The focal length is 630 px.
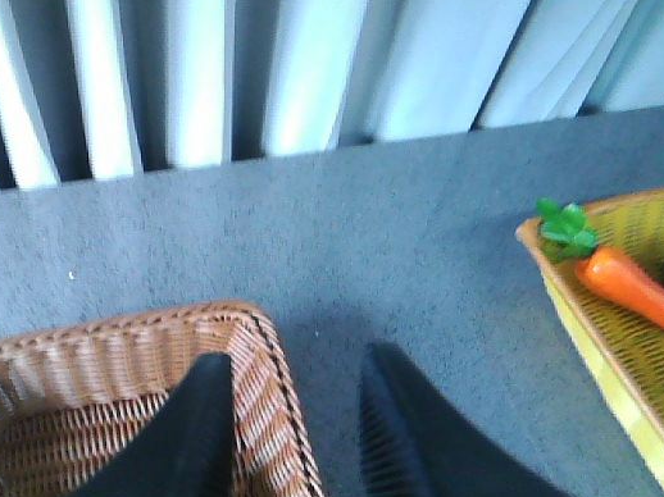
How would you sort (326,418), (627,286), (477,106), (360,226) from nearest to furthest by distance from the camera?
(326,418), (627,286), (360,226), (477,106)

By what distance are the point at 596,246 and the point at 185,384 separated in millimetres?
577

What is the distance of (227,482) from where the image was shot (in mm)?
102

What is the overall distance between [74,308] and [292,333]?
0.188 m

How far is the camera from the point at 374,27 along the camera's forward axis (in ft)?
2.004

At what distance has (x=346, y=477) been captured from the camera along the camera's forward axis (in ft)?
1.597

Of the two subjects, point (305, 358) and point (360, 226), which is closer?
point (305, 358)

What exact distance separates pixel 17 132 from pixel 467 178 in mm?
464

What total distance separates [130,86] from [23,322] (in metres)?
0.229

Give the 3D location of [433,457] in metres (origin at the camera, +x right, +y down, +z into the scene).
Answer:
(0.012, 0.025, 0.077)

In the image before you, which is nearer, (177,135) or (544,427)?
(544,427)

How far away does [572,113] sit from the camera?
787 mm

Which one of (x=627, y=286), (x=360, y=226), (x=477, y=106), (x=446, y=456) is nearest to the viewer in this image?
(x=446, y=456)

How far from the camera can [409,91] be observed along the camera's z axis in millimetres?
686

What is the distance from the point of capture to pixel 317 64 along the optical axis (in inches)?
23.51

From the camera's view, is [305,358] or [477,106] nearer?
[305,358]

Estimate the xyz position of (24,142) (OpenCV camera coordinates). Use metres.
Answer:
(-0.281, -0.097, 0.568)

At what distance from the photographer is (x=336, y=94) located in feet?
2.075

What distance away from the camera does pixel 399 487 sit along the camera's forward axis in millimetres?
85

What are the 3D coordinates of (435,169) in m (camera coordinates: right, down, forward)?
(0.117, -0.090, 0.715)

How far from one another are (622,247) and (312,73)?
0.356 metres

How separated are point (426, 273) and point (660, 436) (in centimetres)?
23.5

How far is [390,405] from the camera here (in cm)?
9.2
